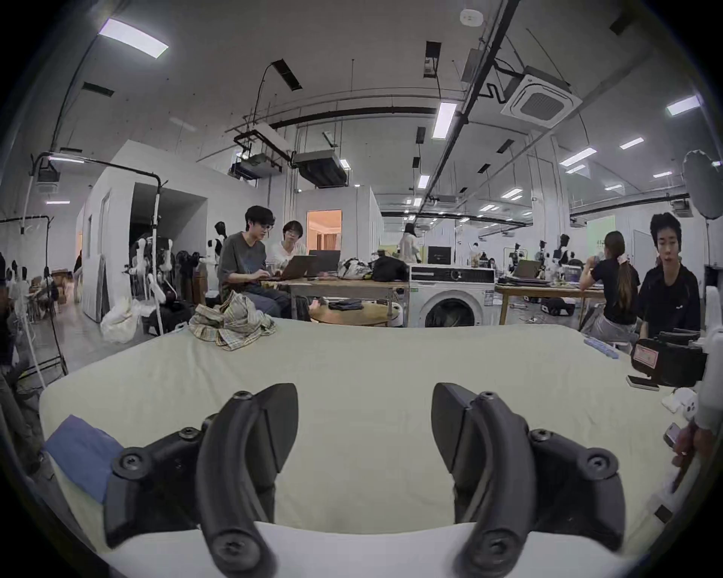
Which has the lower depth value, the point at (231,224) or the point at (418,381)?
the point at (418,381)
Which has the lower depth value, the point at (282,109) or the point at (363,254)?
the point at (282,109)
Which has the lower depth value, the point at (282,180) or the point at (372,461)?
the point at (372,461)
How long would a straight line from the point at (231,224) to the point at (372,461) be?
They're about 5.58 m apart.
